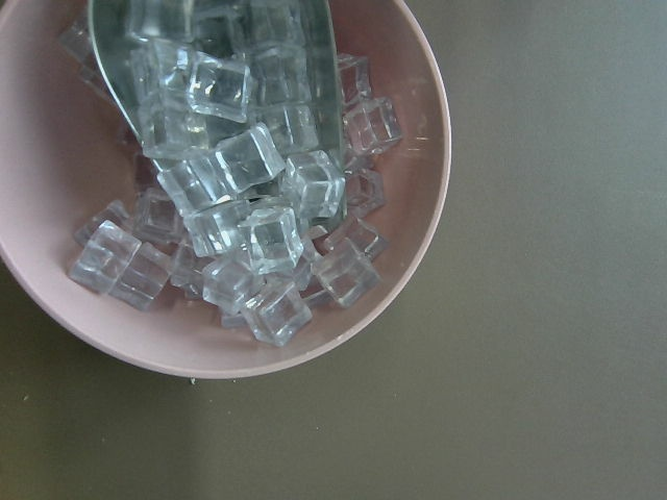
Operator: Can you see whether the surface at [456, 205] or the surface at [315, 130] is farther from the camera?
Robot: The surface at [456, 205] is the farther one.
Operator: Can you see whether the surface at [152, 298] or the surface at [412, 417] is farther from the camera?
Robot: The surface at [412, 417] is the farther one.
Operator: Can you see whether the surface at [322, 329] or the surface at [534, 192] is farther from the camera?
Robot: The surface at [534, 192] is the farther one.
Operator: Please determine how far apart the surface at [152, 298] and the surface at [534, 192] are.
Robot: About 24.5 cm apart.
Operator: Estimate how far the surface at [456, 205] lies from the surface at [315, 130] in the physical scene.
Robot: Somewhere around 13.2 cm.
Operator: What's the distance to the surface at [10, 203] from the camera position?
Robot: Estimated at 20.6 cm.
